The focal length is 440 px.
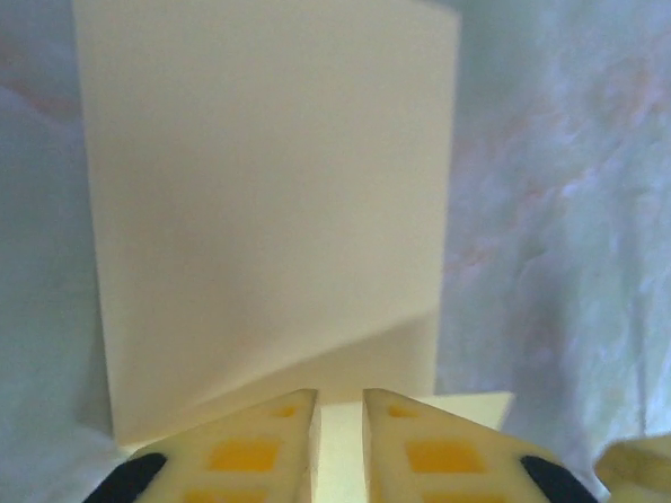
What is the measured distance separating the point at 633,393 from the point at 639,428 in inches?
2.11

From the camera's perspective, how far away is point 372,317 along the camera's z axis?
13.4cm

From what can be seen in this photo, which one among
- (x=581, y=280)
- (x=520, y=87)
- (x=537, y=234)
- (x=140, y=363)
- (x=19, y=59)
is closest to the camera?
(x=19, y=59)

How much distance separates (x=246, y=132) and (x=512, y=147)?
115mm

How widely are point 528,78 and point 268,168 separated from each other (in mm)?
122

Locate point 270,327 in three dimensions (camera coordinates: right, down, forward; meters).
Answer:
(-0.016, 0.019, 0.111)

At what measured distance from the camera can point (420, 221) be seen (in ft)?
0.463

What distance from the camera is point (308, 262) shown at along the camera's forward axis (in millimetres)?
115

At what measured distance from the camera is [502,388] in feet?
0.637

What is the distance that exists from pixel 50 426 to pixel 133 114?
2.39 inches

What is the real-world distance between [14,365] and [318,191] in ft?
0.239

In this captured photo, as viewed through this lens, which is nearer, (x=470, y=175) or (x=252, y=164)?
(x=252, y=164)

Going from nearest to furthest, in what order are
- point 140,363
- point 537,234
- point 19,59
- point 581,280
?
point 19,59 → point 140,363 → point 537,234 → point 581,280

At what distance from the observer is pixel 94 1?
0.076 m

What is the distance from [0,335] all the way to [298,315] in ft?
0.205

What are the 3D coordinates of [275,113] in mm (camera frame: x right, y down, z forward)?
(-14, -32, 102)

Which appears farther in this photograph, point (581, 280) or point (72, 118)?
point (581, 280)

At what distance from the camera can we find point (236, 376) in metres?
0.106

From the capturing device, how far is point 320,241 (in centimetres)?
11.7

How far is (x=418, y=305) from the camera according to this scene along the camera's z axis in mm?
147

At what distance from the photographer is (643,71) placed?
0.245 m

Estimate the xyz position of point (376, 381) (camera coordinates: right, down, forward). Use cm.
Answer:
(1.3, 4.1, 13.9)

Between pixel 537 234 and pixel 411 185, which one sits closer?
pixel 411 185
